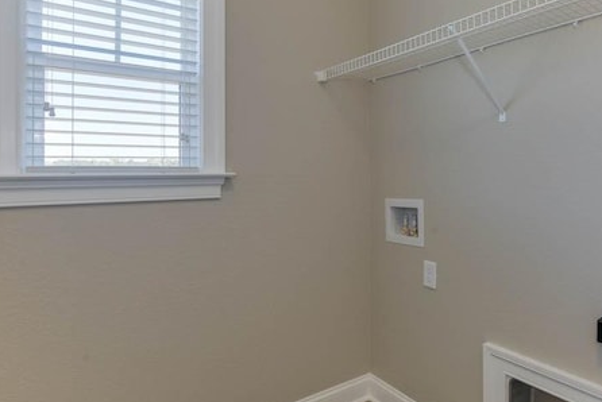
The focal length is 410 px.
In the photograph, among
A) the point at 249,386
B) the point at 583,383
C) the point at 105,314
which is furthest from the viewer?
the point at 249,386

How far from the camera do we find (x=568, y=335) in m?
1.40

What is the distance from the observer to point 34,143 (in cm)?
158

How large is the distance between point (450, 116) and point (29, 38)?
168 cm

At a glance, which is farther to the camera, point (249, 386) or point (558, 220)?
point (249, 386)

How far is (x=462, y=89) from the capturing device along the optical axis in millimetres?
1715

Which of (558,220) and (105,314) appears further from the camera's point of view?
(105,314)

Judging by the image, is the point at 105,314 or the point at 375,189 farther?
the point at 375,189

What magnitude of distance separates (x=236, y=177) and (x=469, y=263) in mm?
1110

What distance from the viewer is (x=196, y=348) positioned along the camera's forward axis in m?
1.90

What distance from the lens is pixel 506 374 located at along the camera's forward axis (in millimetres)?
1613

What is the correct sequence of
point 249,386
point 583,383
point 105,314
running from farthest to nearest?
point 249,386 > point 105,314 > point 583,383

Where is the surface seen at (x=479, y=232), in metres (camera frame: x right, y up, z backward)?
(0.77, -0.13, -1.69)

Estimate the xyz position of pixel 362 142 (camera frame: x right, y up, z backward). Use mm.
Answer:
(355, 336, -2283)

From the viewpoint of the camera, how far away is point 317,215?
2165mm

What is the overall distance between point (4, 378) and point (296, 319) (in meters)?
1.15

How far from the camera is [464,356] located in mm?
1805

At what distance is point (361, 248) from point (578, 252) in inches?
45.2

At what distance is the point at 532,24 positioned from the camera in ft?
4.47

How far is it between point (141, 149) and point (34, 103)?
0.38m

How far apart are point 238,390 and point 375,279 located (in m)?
0.89

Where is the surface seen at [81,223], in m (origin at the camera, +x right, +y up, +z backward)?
(-0.81, -0.08, -1.65)

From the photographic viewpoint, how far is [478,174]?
1678mm
